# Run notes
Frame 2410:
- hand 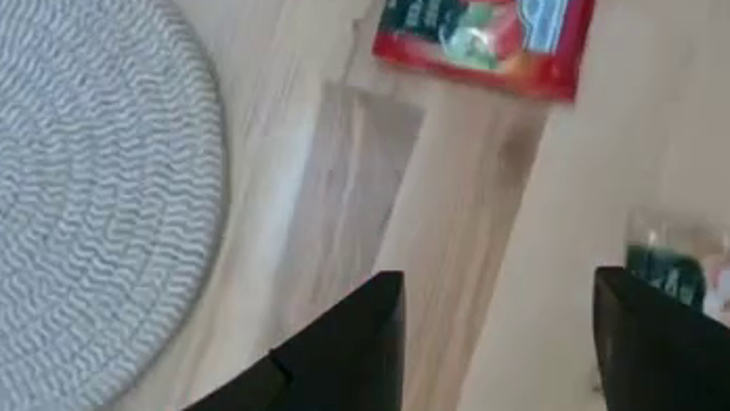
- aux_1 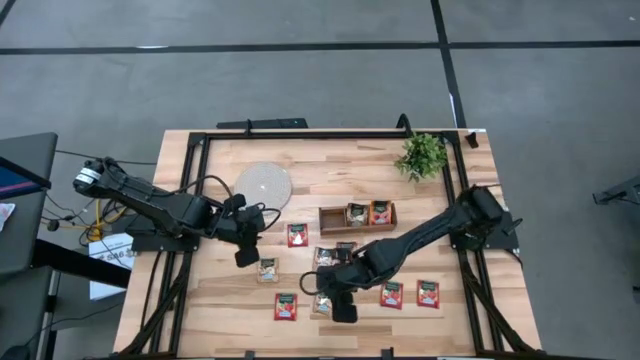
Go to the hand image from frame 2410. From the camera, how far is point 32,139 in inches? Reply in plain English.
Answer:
The camera is 10.4 inches from point 32,139.
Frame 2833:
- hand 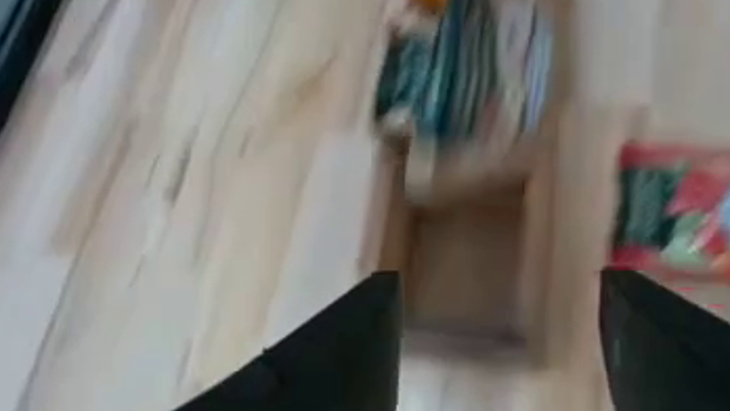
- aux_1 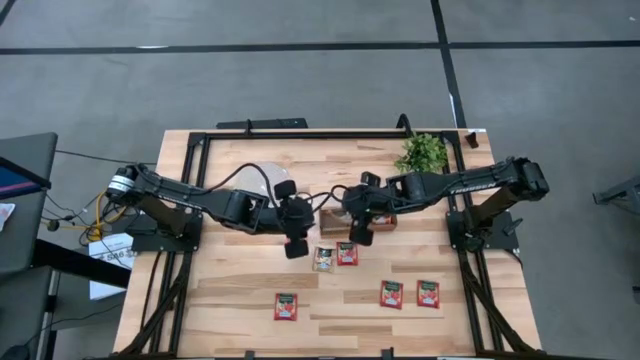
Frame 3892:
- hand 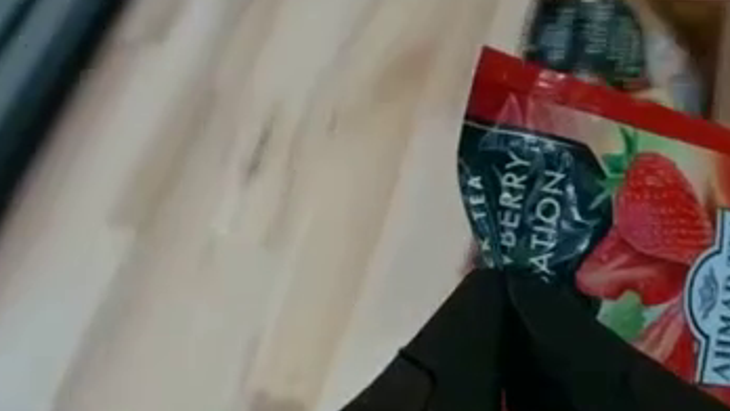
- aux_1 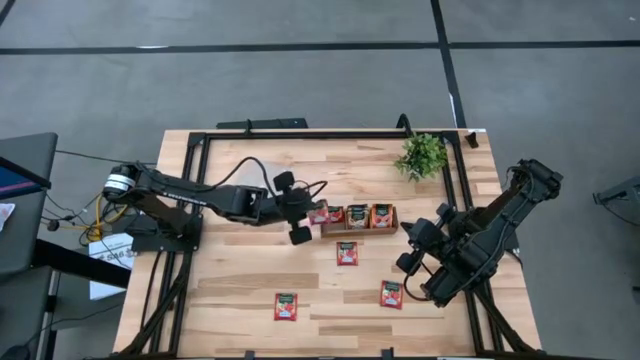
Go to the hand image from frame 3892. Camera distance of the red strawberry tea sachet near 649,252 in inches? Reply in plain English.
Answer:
That's 4.5 inches.
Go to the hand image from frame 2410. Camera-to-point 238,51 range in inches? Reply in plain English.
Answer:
10.4 inches.
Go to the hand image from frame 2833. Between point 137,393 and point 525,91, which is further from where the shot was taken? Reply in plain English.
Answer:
Probably point 137,393.
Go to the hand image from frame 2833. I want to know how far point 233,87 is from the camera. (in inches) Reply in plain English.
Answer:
Estimated at 16.7 inches.
